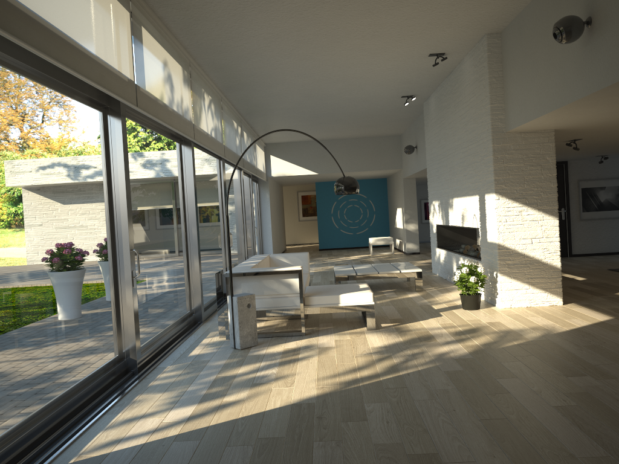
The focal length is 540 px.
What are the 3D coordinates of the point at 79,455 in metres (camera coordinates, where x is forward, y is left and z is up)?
(2.76, 1.18, -1.18)

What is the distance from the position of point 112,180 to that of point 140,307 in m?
1.09

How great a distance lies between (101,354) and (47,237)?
1.10m

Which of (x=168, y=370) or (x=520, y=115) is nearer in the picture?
(x=168, y=370)

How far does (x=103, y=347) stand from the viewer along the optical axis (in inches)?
155

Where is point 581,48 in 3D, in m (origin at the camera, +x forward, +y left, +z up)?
(4.14, -2.10, 1.37)

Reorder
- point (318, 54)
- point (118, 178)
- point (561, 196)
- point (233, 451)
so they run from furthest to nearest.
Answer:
point (561, 196) > point (318, 54) > point (118, 178) > point (233, 451)

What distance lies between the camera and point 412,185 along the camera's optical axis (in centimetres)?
1364

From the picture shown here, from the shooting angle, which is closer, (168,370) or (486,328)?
(168,370)

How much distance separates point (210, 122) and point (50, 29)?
4147 millimetres

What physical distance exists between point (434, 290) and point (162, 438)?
17.5 feet

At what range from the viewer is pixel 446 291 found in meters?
7.41

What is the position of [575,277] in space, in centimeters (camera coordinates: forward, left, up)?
(801, -398, -79)

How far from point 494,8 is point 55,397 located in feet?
16.2

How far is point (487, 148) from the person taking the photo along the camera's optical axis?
608cm

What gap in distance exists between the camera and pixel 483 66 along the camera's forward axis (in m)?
6.07

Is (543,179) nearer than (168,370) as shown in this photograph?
No

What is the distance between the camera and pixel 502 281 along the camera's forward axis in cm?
597

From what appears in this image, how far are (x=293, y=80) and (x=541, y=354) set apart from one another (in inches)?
194

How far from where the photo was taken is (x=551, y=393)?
326 centimetres

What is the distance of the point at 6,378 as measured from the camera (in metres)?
2.75

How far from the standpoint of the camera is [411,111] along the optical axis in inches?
408

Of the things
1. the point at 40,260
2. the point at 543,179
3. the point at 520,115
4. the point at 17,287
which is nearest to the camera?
the point at 17,287
